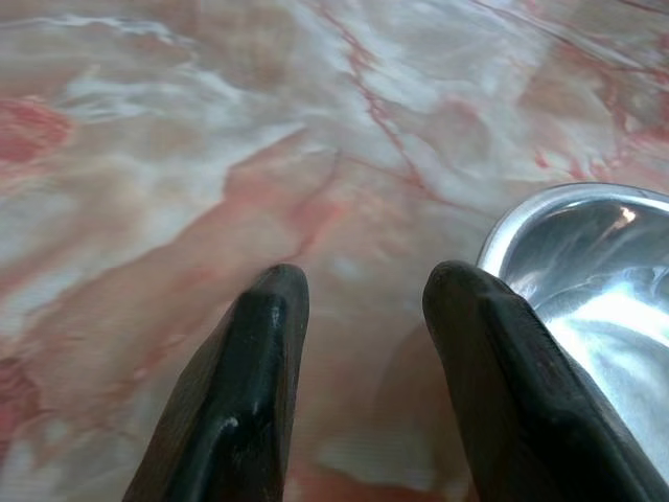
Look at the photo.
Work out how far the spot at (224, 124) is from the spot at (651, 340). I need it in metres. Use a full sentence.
The Euclidean distance from the spot at (224, 124) to the spot at (651, 340) measures 0.204 m.
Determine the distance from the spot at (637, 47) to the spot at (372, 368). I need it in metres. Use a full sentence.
The 3D distance between the spot at (637, 47) and the spot at (372, 368) comes to 0.513 m.
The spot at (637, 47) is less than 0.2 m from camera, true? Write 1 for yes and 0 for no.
0
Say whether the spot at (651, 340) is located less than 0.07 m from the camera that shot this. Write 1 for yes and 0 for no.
0
